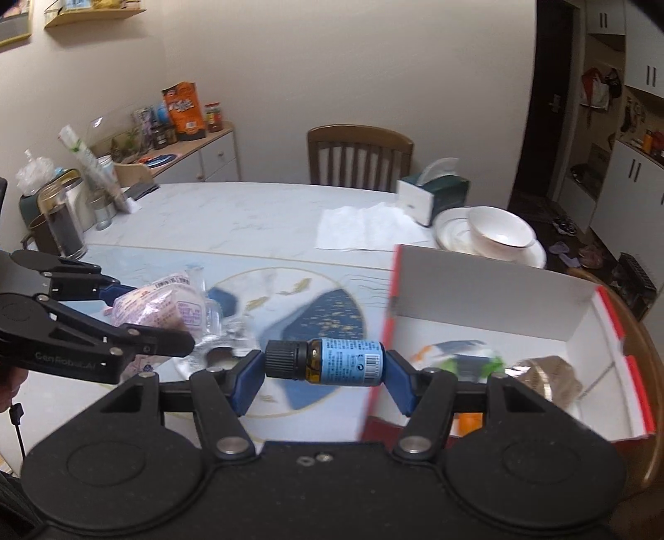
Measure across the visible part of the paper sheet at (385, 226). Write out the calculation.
Physical size ≈ 20.6 cm
Endpoints: (317, 225), (426, 228)
Size in the image = √((426 − 317)² + (228 − 225)²) = 109 px
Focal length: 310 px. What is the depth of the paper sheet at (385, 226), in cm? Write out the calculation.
Depth = focal length × physical size ÷ size in the image = 310 × 20.6 ÷ 109 = 58.6 cm
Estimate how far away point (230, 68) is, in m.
1.066
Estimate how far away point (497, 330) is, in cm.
36.2
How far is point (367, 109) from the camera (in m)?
1.111
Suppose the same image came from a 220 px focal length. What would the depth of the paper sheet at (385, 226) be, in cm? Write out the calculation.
Depth = focal length × physical size ÷ size in the image = 220 × 20.6 ÷ 109 = 41.6 cm
